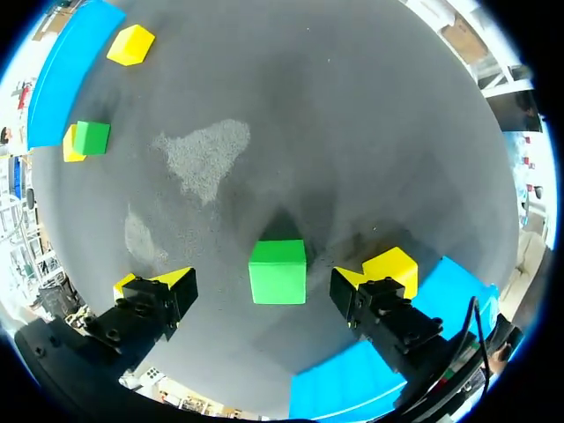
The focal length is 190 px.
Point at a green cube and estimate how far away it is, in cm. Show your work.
Position in the image: (278, 270)
Edge pixels: (248, 271), (306, 271)
Size in pixels = 306 - 248 = 58 px
Physical size ~ 2.9 cm
Distance from the camera = focal length * physical size / size in pixels = 190 * 2.9 / 58 = 9.5 cm
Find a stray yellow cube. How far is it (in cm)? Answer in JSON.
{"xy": [391, 263], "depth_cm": 9.3}
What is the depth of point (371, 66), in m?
0.082
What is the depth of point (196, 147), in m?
0.109
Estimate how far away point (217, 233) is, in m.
0.119
